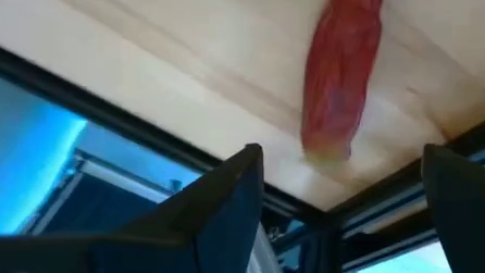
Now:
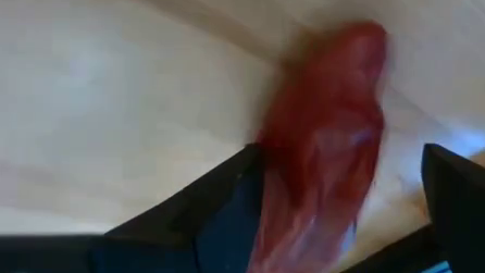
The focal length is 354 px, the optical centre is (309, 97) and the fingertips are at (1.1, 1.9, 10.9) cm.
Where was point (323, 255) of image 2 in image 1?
[349, 115]
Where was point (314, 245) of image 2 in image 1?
[340, 103]
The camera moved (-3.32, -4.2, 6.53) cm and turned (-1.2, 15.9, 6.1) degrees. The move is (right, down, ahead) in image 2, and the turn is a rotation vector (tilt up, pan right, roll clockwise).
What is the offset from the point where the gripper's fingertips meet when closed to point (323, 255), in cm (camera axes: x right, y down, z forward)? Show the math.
Match in image 1: (349, 115)
Lens distortion: small
With the camera's turn undone = (349, 115) rotated by (1.2, -15.9, -6.1) degrees = (252, 109)
Parallax in y = 109 - 255 = -146 px
Pixels from centre = 109 - 97 = 12 px
Depth = (focal length · move down - pixels from centre · move ahead) / parallax = (354 · (-4.2) - 12 · 6.53) / (-146) = (-1486.8 - 78.36) / (-146) = -1565.16 / (-146) = 10.7 cm
Right of the camera = (x - centre x) · depth / focal length = (323 - 309) · 10.7 / 354 = 0.4 cm
Down from the camera = (y - centre y) · depth / focal length = (255 - 97) · 10.7 / 354 = 4.8 cm
Offset = (right, down, depth) - fingertips = (0.4, 4.8, 10.7) - (1.1, 1.9, 10.9) = (-0.7, 2.9, -0.2) cm
Would closing now pinch that exact spot? no
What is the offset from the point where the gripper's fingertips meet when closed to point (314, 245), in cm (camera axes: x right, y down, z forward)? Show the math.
Match in image 1: (340, 103)
Lens distortion: small
With the camera's turn undone = (340, 103) rotated by (1.2, -15.9, -6.1) degrees = (241, 98)
Parallax in y = 98 - 245 = -147 px
Pixels from centre = 98 - 97 = 1 px
Depth = (focal length · move down - pixels from centre · move ahead) / parallax = (354 · (-4.2) - 1 · 6.53) / (-147) = (-1486.8 - 6.53) / (-147) = -1493.33 / (-147) = 10.2 cm
Right of the camera = (x - centre x) · depth / focal length = (314 - 309) · 10.2 / 354 = 0.1 cm
Down from the camera = (y - centre y) · depth / focal length = (245 - 97) · 10.2 / 354 = 4.3 cm
Offset = (right, down, depth) - fingertips = (0.1, 4.3, 10.2) - (1.1, 1.9, 10.9) = (-1.0, 2.4, -0.7) cm
Would closing now pinch that exact spot? no
